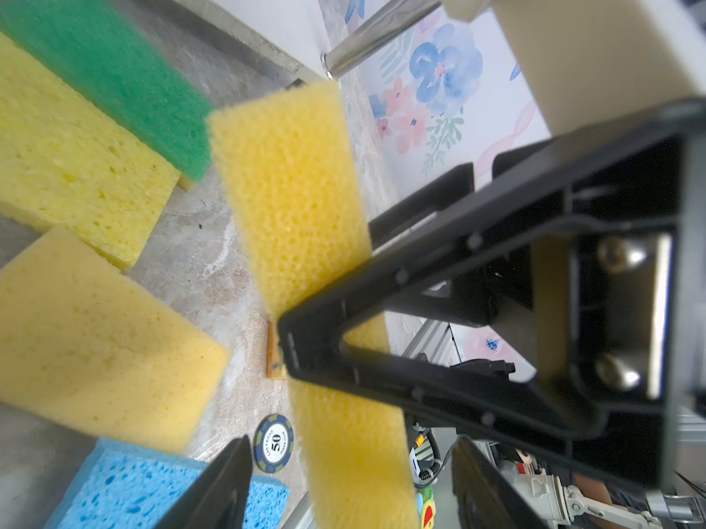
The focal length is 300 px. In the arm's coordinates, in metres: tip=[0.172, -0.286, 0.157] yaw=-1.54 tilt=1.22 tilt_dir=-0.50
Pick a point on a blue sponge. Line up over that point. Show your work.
Blue sponge: at (130, 481)
Going straight down, the gripper lands at: (349, 455)
Gap right in the image ≈ -0.011 m
Gap up in the image ≈ -0.011 m
Image right, in the arm's axes = (cos(yaw), sin(yaw)) = (cos(-1.54), sin(-1.54)) = (0.031, -1.000)
Image up, in the arm's axes = (-sin(yaw), cos(yaw)) = (1.000, 0.031)
Move = gap right · image right + gap up · image up = -0.011 · (0.031, -1.000) + (-0.011) · (1.000, 0.031) = (-0.011, 0.011) m
New position = tip + move = (0.172, -0.286) + (-0.011, 0.011) = (0.161, -0.275) m
Distance to move = √((-0.011)² + 0.011²) = 0.016 m
Lined up to begin with (within 0.02 m)? 0.016 < 0.02, so yes
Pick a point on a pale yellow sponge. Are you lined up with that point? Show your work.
Pale yellow sponge: at (21, 145)
Going straight down, the gripper lands at: (349, 455)
Gap right in the image ≈ -0.094 m
Gap up in the image ≈ 0.126 m
Image right, in the arm's axes = (cos(yaw), sin(yaw)) = (cos(-1.54), sin(-1.54)) = (0.031, -1.000)
Image up, in the arm's axes = (-sin(yaw), cos(yaw)) = (1.000, 0.031)
Move = gap right · image right + gap up · image up = -0.094 · (0.031, -1.000) + 0.126 · (1.000, 0.031) = (0.123, 0.098) m
New position = tip + move = (0.172, -0.286) + (0.123, 0.098) = (0.295, -0.188) m
Distance to move = √(0.123² + 0.098²) = 0.157 m
Lined up (within 0.02 m)? 0.157 ≥ 0.02, so no
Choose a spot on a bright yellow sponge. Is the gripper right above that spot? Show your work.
Bright yellow sponge: at (61, 340)
Going straight down, the gripper lands at: (349, 455)
Gap right in the image ≈ -0.052 m
Gap up in the image ≈ 0.044 m
Image right, in the arm's axes = (cos(yaw), sin(yaw)) = (cos(-1.54), sin(-1.54)) = (0.031, -1.000)
Image up, in the arm's axes = (-sin(yaw), cos(yaw)) = (1.000, 0.031)
Move = gap right · image right + gap up · image up = -0.052 · (0.031, -1.000) + 0.044 · (1.000, 0.031) = (0.042, 0.053) m
New position = tip + move = (0.172, -0.286) + (0.042, 0.053) = (0.214, -0.233) m
Distance to move = √(0.042² + 0.053²) = 0.068 m
Lined up (within 0.02 m)? 0.068 ≥ 0.02, so no
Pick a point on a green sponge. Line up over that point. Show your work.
Green sponge: at (76, 35)
Going straight down, the gripper lands at: (349, 455)
Gap right in the image ≈ -0.100 m
Gap up in the image ≈ 0.203 m
Image right, in the arm's axes = (cos(yaw), sin(yaw)) = (cos(-1.54), sin(-1.54)) = (0.031, -1.000)
Image up, in the arm's axes = (-sin(yaw), cos(yaw)) = (1.000, 0.031)
Move = gap right · image right + gap up · image up = -0.100 · (0.031, -1.000) + 0.203 · (1.000, 0.031) = (0.200, 0.106) m
New position = tip + move = (0.172, -0.286) + (0.200, 0.106) = (0.372, -0.180) m
Distance to move = √(0.200² + 0.106²) = 0.226 m
Lined up to begin with (within 0.02 m)? 0.226 ≥ 0.02, so no
